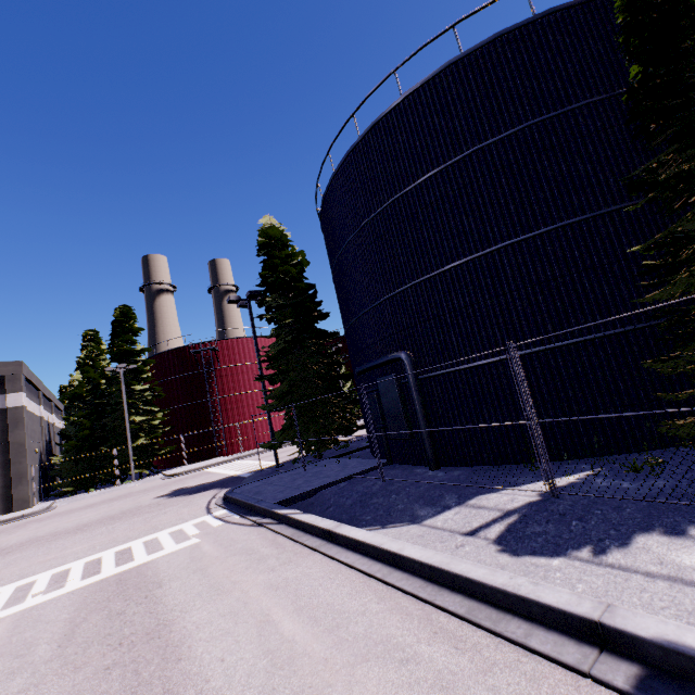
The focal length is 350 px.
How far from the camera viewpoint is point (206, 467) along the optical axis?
28594 millimetres

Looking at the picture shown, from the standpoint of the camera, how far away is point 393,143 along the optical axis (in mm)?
12039

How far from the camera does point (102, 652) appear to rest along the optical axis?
5102 mm

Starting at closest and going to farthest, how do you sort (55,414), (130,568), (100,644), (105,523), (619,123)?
(100,644), (130,568), (619,123), (105,523), (55,414)

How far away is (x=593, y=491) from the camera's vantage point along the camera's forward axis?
264 inches

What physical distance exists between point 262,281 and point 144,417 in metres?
22.1

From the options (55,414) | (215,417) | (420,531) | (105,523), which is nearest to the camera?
(420,531)

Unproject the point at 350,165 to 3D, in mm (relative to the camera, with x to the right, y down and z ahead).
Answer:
(107, -7197, 13750)

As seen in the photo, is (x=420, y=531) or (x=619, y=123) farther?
(x=619, y=123)

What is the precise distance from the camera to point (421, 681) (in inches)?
133

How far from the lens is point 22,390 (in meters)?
26.4

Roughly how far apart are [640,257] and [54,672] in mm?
13892

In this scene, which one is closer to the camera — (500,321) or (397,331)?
(500,321)

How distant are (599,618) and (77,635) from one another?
7.60 m

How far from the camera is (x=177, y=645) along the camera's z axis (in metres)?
4.86

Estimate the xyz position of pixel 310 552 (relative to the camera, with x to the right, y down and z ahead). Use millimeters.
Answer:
(-762, 4165, 7070)

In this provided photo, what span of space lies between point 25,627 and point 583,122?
17.1 m

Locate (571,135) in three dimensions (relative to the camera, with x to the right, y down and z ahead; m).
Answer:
(6.11, -5.78, 9.47)

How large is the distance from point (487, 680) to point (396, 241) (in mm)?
11187

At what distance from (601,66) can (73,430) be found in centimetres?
4193

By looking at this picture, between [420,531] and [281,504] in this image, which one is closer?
[420,531]

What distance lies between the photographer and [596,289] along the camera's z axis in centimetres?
897

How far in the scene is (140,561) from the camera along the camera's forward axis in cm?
877
